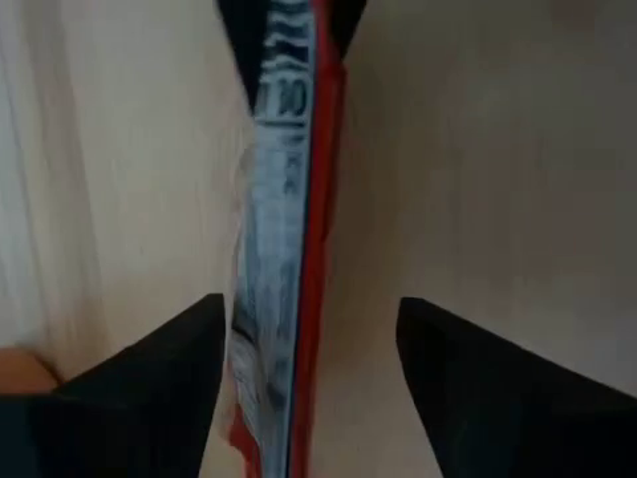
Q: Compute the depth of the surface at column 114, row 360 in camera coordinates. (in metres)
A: 0.066
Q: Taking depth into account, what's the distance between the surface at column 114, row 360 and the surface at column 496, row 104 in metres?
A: 0.119
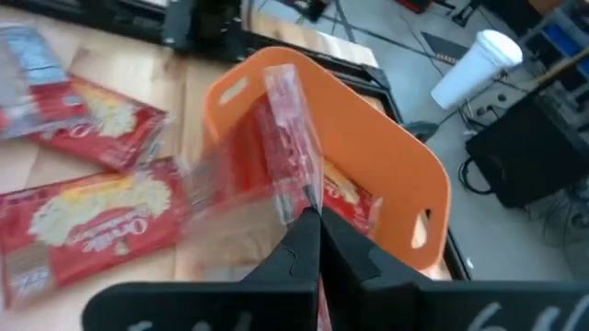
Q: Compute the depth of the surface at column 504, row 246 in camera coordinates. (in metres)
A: 1.824
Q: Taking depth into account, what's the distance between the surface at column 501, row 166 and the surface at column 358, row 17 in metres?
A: 1.750
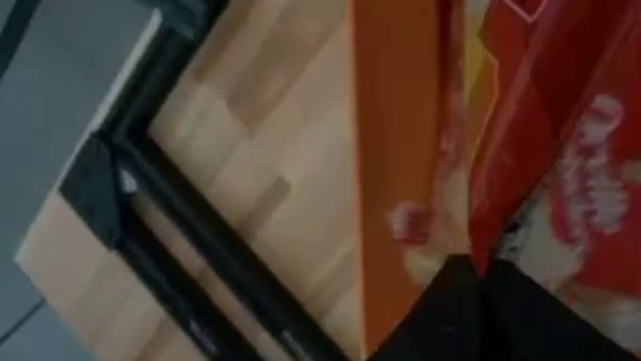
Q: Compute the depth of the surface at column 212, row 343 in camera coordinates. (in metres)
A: 0.410
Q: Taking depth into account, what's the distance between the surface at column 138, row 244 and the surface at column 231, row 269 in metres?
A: 0.073
